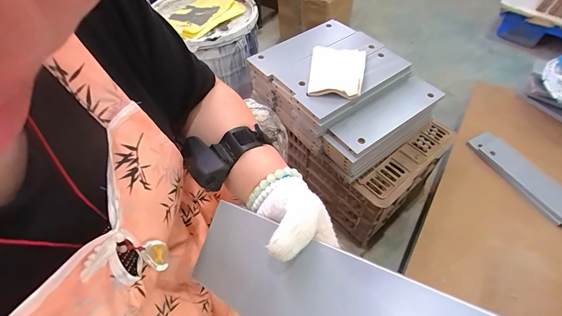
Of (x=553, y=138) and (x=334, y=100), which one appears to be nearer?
(x=334, y=100)

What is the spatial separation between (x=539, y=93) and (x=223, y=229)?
985 millimetres

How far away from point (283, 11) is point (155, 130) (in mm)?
1060

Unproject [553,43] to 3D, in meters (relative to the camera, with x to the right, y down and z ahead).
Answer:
(1.045, -0.440, 1.064)

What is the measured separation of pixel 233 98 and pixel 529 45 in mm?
1504

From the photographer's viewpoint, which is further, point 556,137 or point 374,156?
point 556,137

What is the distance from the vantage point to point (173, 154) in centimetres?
29.4

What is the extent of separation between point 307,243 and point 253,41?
69.0 cm

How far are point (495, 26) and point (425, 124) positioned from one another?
866 millimetres

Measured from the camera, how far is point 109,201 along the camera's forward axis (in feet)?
0.685

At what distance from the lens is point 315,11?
3.625 feet

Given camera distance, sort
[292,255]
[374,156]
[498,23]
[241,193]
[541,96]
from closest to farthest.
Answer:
[292,255]
[241,193]
[374,156]
[541,96]
[498,23]

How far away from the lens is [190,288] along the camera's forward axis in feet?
1.156

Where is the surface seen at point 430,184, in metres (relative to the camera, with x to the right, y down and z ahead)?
(0.445, 0.078, 0.841)

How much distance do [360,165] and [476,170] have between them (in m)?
0.319

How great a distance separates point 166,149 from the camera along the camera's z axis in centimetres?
28.0

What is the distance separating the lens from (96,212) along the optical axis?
21.4cm

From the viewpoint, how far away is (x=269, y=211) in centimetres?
26.6

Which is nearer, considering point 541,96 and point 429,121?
point 429,121

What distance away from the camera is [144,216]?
0.249 meters

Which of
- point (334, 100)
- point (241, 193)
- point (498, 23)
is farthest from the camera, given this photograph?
point (498, 23)

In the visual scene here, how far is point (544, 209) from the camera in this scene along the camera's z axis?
2.137 ft

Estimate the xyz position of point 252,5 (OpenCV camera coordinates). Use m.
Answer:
(-0.076, -0.412, 0.779)
